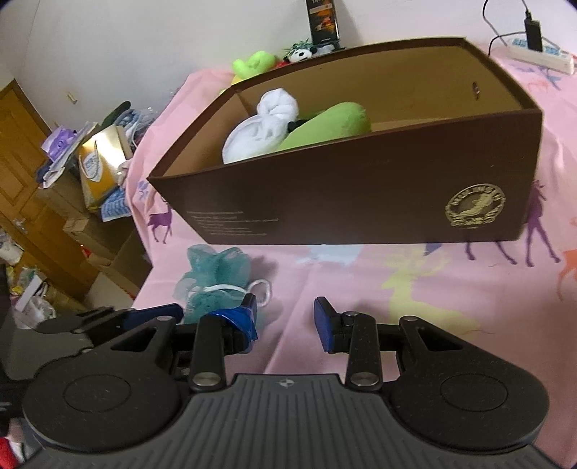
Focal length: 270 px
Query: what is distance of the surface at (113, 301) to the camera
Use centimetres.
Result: The depth is 170.0 centimetres.
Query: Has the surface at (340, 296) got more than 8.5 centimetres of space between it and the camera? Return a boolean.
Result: True
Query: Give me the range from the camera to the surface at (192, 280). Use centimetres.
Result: Roughly 21.9 centimetres from the viewpoint.
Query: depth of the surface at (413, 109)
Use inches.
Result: 11.3 inches, roughly.
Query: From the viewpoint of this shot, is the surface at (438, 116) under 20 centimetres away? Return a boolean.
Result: False
